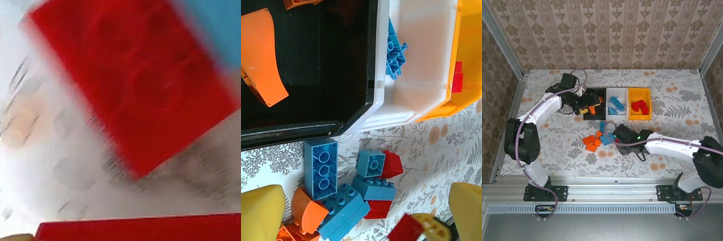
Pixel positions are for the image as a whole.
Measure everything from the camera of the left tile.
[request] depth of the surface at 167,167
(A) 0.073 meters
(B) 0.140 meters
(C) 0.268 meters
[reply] (B)
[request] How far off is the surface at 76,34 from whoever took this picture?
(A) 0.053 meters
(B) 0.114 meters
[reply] (B)
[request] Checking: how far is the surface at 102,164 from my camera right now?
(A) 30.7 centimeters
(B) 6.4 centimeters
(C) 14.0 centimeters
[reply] (C)
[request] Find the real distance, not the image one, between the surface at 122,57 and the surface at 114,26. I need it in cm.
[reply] 0.8 centimeters
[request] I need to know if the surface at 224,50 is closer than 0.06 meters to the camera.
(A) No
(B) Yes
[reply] (A)
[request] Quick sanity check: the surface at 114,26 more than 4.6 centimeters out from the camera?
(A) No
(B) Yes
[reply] (B)
